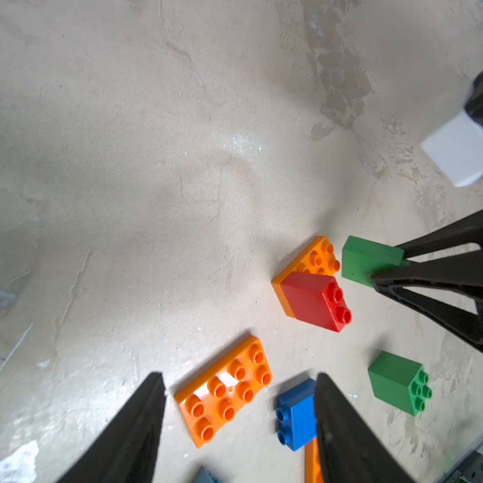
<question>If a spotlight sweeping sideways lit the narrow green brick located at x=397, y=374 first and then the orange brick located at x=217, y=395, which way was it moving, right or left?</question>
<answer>left</answer>
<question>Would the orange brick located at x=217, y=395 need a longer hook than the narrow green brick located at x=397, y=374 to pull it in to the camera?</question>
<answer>no</answer>
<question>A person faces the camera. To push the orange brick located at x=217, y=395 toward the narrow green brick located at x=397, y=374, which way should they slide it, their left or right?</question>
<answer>left</answer>
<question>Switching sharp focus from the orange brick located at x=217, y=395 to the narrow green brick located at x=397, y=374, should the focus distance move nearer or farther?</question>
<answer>farther</answer>
